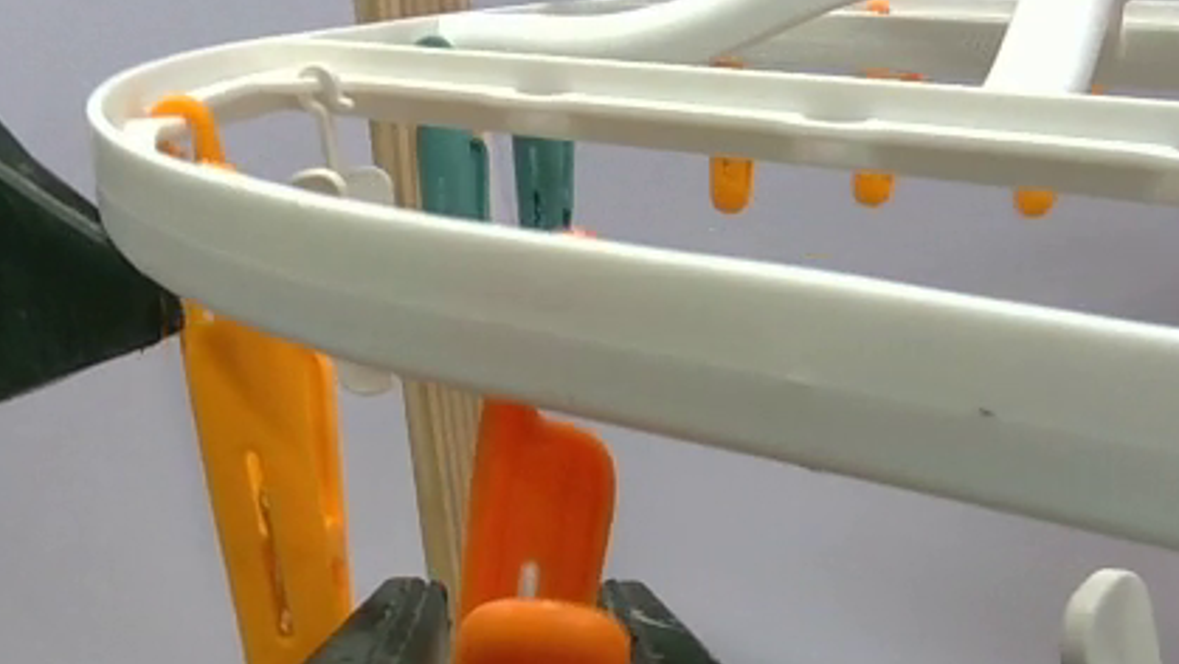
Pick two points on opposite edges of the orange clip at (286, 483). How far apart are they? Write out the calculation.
Real span ≈ 2.1 cm
Opposite edges: (212, 498), (339, 474)
Apparent span = √((339 − 212)² + (498 − 474)²) = 129 px
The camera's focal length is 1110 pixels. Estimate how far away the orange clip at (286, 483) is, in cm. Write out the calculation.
Distance = focal length × real span ÷ apparent span = 1110 × 2.1 ÷ 129 = 18.1 cm
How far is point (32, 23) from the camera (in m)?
0.627
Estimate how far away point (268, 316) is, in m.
0.127
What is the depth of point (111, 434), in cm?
70.0
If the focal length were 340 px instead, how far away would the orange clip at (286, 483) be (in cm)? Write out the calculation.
Distance = focal length × real span ÷ apparent span = 340 × 2.1 ÷ 129 = 5.5 cm
